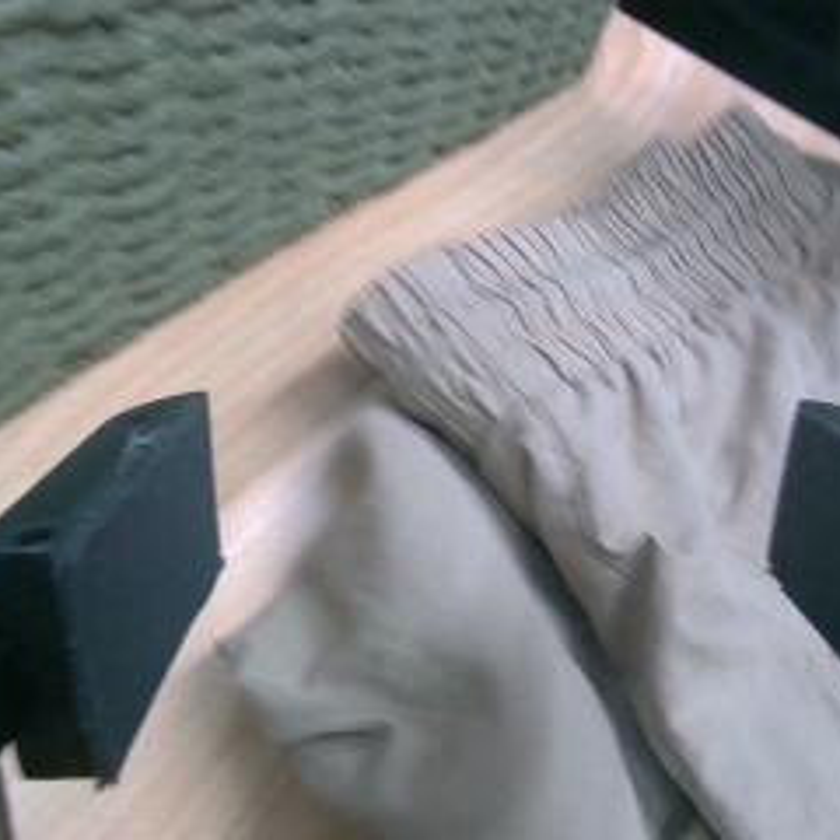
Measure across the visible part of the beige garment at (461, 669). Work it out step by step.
Actual span ≈ 5.6 cm
Endpoints: (309, 787), (548, 603)
Span in pixels = √((548 - 309)² + (787 - 603)²) = 302 px
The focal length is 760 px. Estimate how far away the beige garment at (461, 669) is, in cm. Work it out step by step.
Distance from the camera = focal length × actual span / span in pixels = 760 × 5.6 / 302 = 14.1 cm
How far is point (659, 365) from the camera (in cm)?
19.5
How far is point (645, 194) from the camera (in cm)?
24.8
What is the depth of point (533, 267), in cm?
19.4
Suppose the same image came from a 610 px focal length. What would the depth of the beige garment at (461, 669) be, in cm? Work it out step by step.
Distance from the camera = focal length × actual span / span in pixels = 610 × 5.6 / 302 = 11.3 cm
